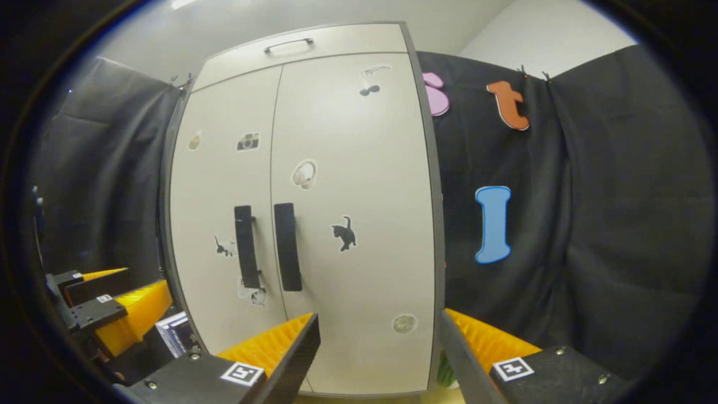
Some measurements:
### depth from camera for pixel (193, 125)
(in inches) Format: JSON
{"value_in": 14.4}

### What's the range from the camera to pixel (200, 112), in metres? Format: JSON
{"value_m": 0.368}

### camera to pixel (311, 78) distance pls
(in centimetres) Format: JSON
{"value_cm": 36.1}

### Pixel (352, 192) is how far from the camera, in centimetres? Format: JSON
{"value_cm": 34.2}

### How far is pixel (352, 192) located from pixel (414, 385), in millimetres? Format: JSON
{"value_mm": 462}

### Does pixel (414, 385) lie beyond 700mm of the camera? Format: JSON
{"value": false}

